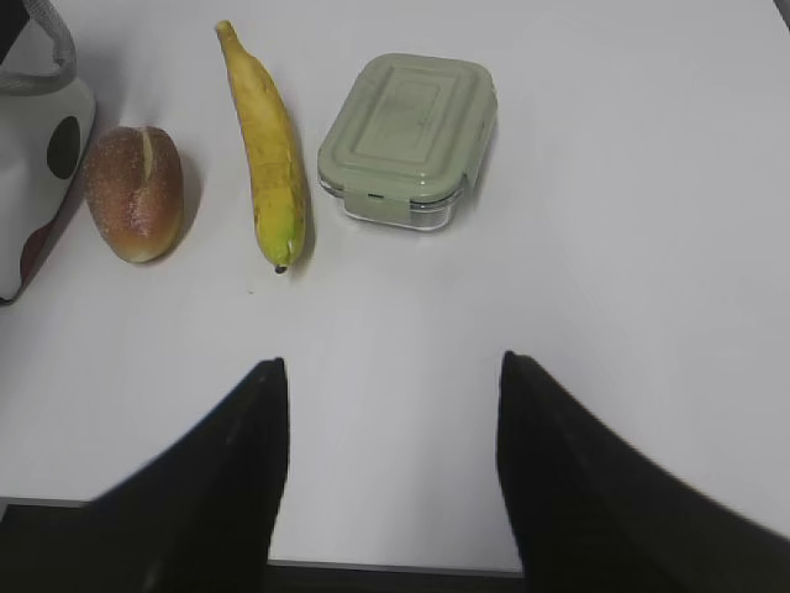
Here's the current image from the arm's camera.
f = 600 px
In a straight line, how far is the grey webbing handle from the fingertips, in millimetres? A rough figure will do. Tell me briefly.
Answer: Around 385 millimeters, I'd say.
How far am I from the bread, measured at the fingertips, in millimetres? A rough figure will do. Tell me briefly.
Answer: I'd put it at 364 millimeters.
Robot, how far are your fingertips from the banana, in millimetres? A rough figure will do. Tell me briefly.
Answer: Looks like 333 millimeters.
